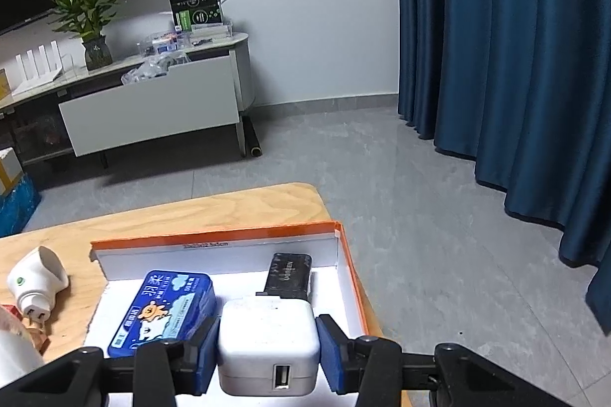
distance camera to the white USB charger = 5 inches
measured depth of the orange-rimmed box = 11 inches
